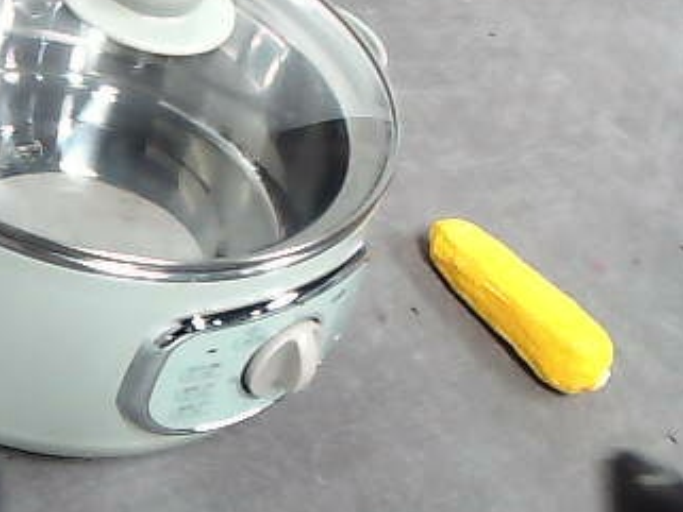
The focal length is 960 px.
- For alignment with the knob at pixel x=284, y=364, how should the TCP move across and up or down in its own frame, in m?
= left 0.008 and down 0.089
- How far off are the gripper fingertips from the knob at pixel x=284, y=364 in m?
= 0.251
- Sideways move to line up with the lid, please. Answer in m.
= left 0.110
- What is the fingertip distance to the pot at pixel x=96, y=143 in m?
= 0.411
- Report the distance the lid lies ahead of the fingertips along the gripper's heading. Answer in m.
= 0.374
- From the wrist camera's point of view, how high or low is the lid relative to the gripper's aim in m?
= up 0.006
